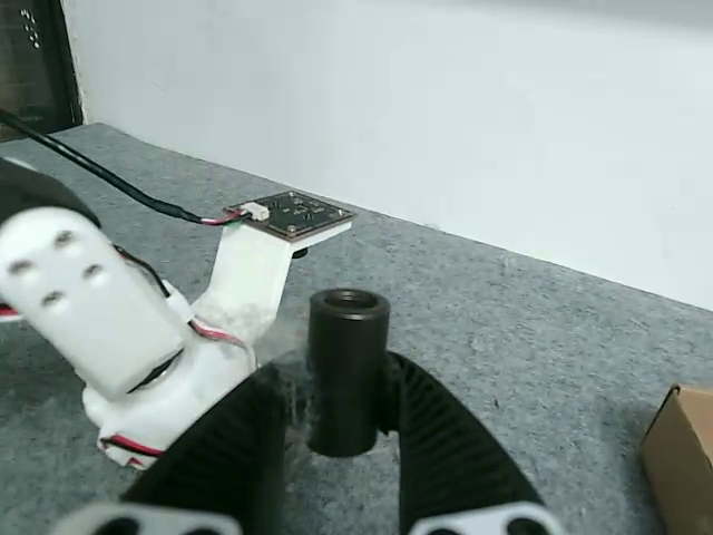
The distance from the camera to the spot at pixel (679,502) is 8.9 inches.
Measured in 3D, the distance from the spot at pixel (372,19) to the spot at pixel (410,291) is 9.7 inches.
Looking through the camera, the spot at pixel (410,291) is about 15.7 inches away.
